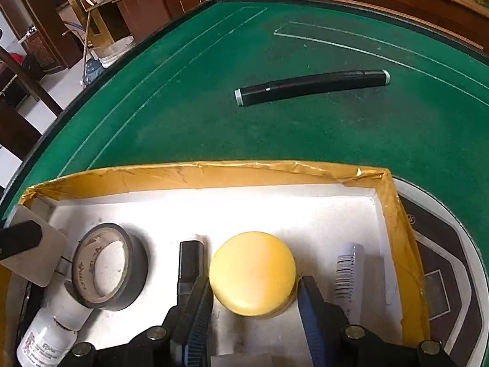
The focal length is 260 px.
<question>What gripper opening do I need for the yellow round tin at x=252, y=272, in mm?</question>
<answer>38 mm.</answer>
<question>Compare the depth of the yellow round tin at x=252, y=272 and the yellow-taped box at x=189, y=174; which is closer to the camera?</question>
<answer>The yellow round tin.</answer>
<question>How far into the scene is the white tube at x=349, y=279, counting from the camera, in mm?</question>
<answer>125 mm.</answer>
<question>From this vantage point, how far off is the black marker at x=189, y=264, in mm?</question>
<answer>139 mm.</answer>
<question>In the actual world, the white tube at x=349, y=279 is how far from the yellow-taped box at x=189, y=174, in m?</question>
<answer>0.106 m.</answer>
